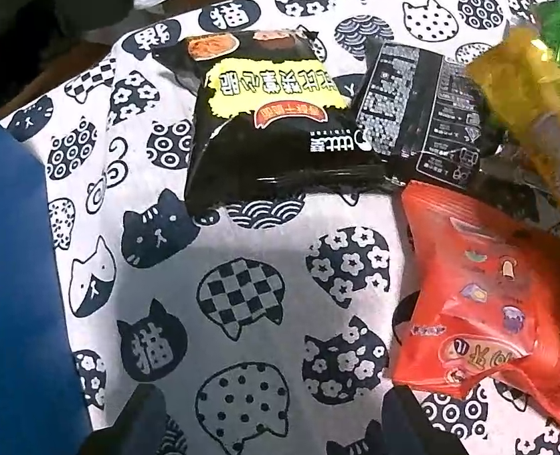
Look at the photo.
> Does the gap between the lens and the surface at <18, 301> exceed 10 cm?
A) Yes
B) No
A)
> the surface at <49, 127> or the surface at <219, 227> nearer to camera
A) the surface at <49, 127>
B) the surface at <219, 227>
B)
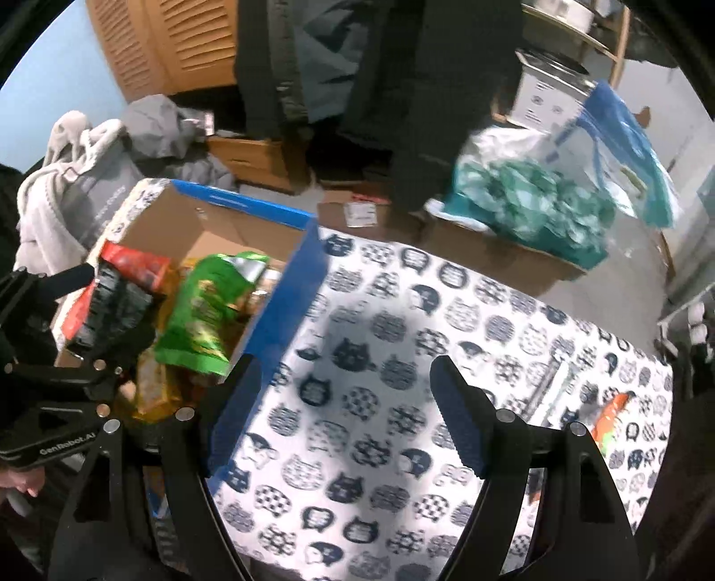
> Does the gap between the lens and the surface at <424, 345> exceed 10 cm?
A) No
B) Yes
B)
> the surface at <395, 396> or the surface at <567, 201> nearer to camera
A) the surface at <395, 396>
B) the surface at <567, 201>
A)
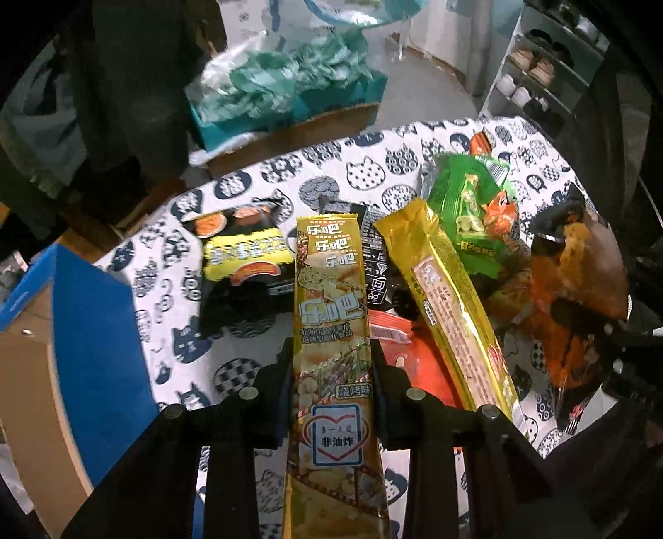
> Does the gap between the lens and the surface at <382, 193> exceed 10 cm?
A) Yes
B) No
A)
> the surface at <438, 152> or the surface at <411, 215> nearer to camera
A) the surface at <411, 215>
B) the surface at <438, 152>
A)
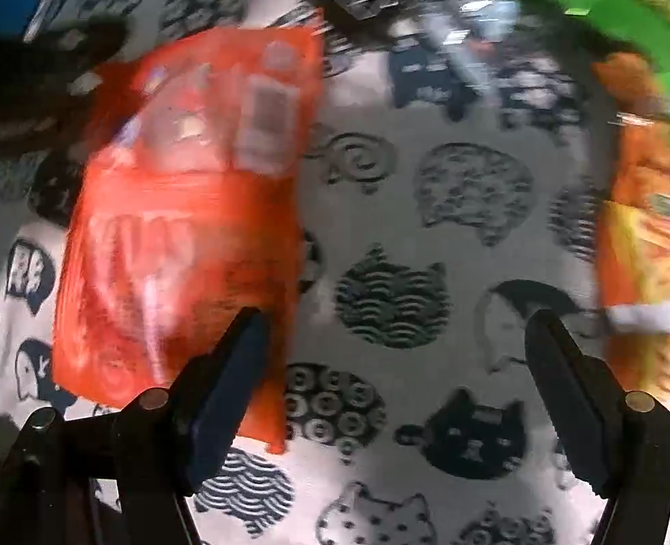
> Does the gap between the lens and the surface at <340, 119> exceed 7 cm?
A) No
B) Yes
B)
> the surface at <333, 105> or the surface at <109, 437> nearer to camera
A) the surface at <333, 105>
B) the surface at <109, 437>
B)
